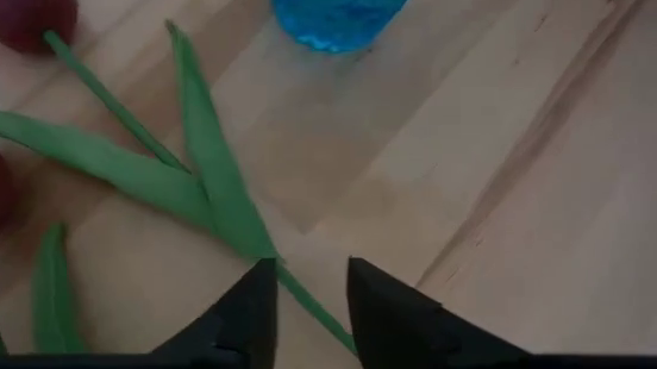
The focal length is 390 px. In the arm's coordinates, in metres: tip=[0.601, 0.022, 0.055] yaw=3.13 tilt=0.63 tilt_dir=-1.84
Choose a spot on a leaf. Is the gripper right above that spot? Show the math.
Leaf: at (55, 323)
Going straight down, the gripper lands at: (287, 285)
Offset right in the picture ≈ -0.079 m
Offset up in the picture ≈ -0.014 m
Picture right, in the arm's axes = (cos(yaw), sin(yaw)) = (cos(3.13), sin(3.13)) = (-1.000, 0.012)
Picture up, in the arm's axes = (-sin(yaw), cos(yaw)) = (-0.012, -1.000)
Move = offset right · picture right + offset up · picture up = -0.079 · (-1.000, 0.012) + (-0.014) · (-0.012, -1.000) = (0.079, 0.013) m
New position = tip + move = (0.601, 0.022) + (0.079, 0.013) = (0.680, 0.035) m
Distance to move = √(0.079² + 0.013²) = 0.080 m
Lined up (within 0.02 m)? 0.080 ≥ 0.02, so no
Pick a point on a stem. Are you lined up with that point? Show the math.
Stem: at (57, 44)
Going straight down, the gripper lands at: (287, 285)
Offset right in the picture ≈ -0.089 m
Offset up in the picture ≈ 0.088 m
Picture right, in the arm's axes = (cos(yaw), sin(yaw)) = (cos(3.13), sin(3.13)) = (-1.000, 0.012)
Picture up, in the arm's axes = (-sin(yaw), cos(yaw)) = (-0.012, -1.000)
Move = offset right · picture right + offset up · picture up = -0.089 · (-1.000, 0.012) + 0.088 · (-0.012, -1.000) = (0.088, -0.089) m
New position = tip + move = (0.601, 0.022) + (0.088, -0.089) = (0.689, -0.067) m
Distance to move = √(0.088² + (-0.089)²) = 0.125 m
Lined up (within 0.02 m)? 0.125 ≥ 0.02, so no
